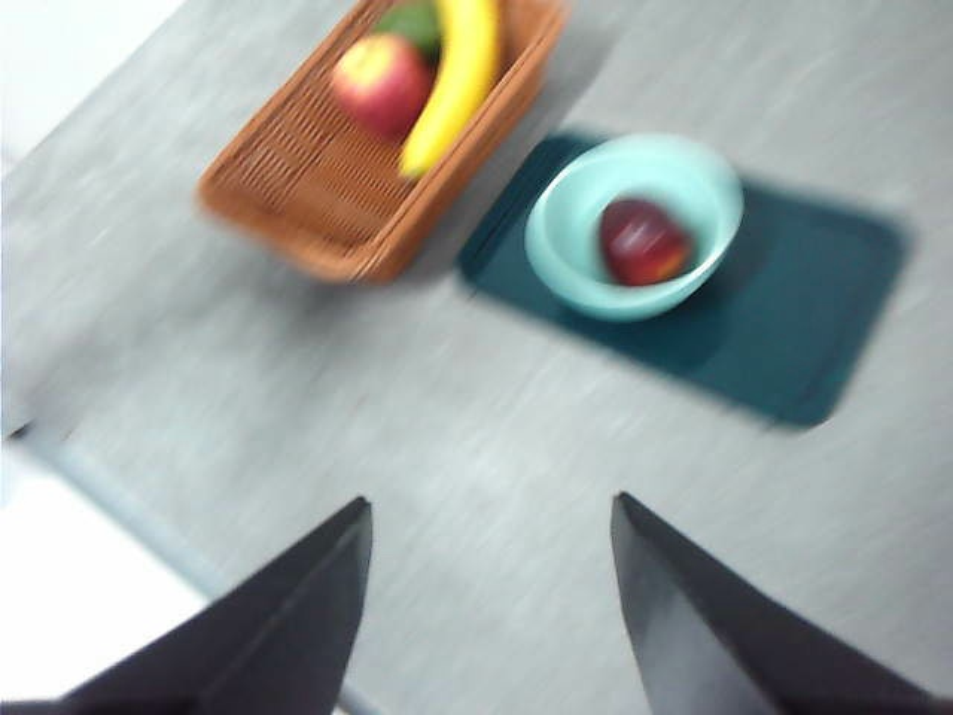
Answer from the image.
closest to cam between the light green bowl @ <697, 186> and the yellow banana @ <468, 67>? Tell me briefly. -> the light green bowl
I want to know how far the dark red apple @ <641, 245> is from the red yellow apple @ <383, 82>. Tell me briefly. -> approx 252 mm
